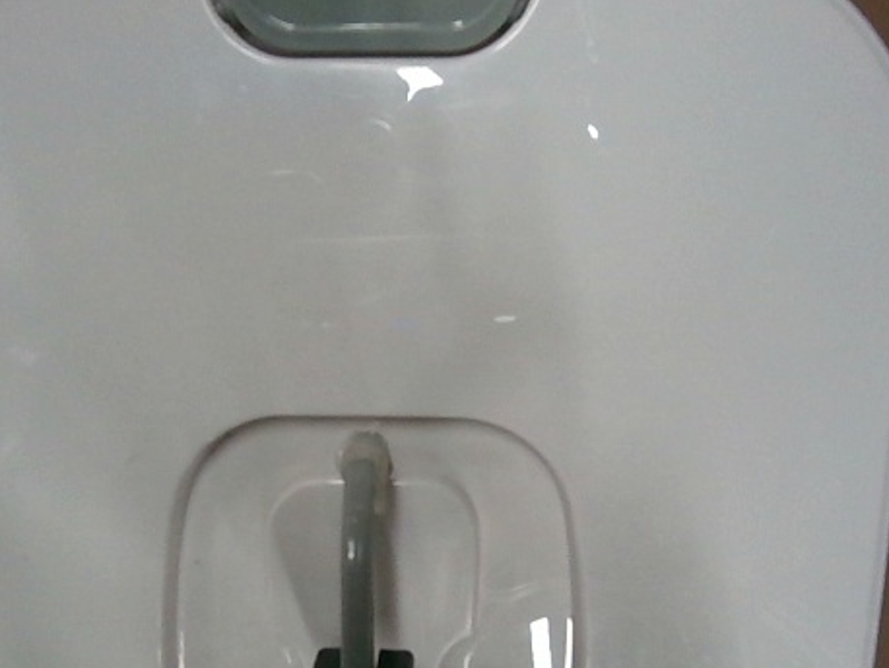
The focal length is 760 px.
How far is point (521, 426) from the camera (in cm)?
16.8
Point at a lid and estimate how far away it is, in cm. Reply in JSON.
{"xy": [72, 350], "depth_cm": 17.0}
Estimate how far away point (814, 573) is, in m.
0.169
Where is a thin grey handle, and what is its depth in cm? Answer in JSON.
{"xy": [358, 544], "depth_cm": 16.1}
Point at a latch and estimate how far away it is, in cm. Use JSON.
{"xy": [365, 12], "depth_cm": 15.2}
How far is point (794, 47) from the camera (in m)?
0.147
